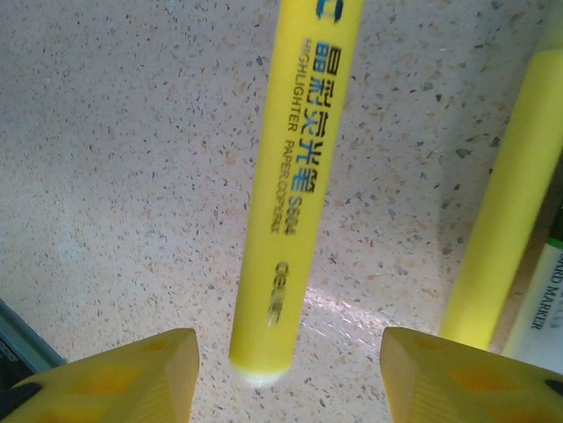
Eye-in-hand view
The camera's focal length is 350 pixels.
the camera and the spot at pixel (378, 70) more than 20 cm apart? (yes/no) No.
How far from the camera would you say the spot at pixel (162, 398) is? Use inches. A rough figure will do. 3 in, roughly.
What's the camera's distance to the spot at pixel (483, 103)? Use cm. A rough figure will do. 11 cm, roughly.
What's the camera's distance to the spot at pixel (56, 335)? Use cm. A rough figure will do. Depth: 31 cm.
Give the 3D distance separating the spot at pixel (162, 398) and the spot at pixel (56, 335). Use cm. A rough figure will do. roughly 31 cm
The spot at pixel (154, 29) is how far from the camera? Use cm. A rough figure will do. It's about 20 cm away.
